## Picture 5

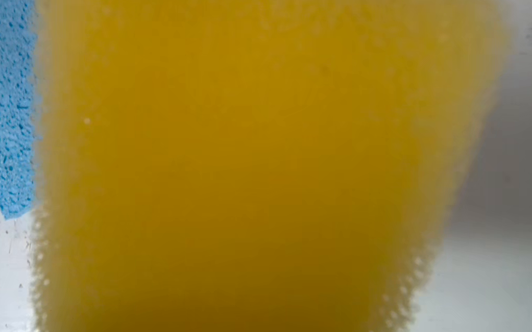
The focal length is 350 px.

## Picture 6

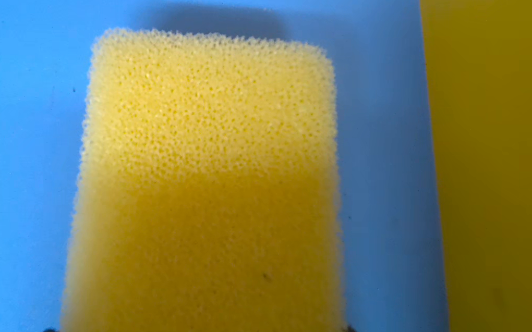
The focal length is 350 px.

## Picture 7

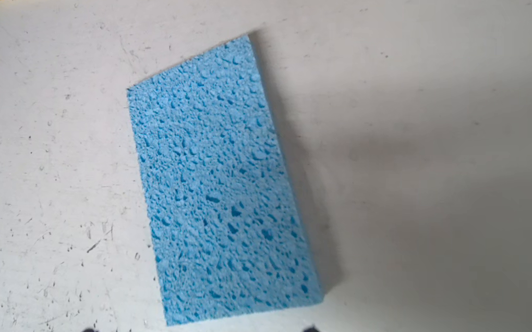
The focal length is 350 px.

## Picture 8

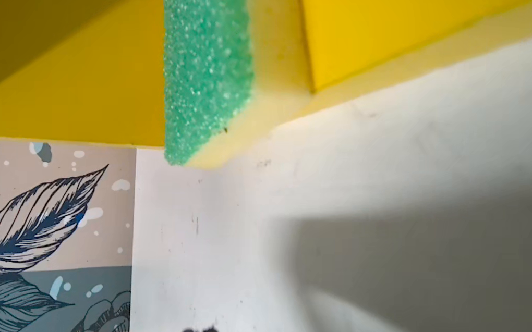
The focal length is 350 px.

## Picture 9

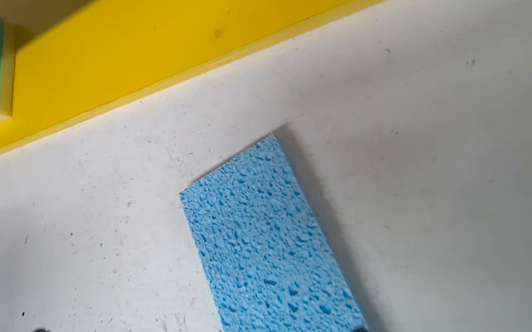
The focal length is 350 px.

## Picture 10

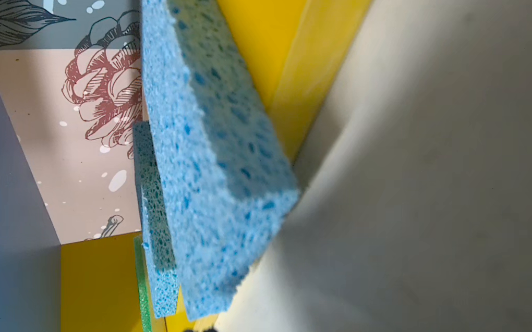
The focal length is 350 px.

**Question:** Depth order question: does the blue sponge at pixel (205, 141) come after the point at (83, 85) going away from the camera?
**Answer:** No.

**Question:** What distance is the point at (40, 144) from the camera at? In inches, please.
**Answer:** It's roughly 20.1 inches from the lens.

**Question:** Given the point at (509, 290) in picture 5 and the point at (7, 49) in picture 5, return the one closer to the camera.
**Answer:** The point at (7, 49) in picture 5 is nearer the lens.

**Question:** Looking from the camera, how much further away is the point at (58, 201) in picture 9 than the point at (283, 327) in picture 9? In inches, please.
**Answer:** Depth difference is 4.2 inches.

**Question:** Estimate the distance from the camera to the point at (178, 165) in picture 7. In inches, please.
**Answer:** 6.9 inches.

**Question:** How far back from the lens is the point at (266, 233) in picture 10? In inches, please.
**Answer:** It's roughly 2.9 inches from the lens.

